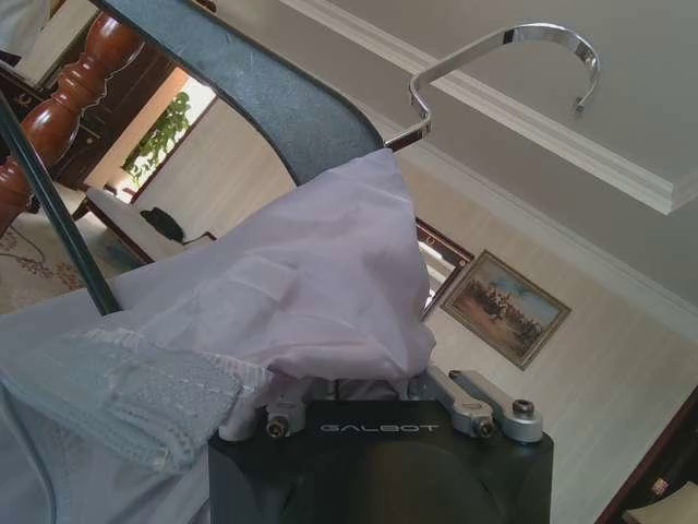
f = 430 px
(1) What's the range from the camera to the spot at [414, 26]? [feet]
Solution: About 9.0 feet from the camera.
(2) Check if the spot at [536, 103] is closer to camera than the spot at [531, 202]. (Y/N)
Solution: Y
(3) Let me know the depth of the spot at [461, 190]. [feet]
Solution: It's roughly 12.3 feet from the lens.
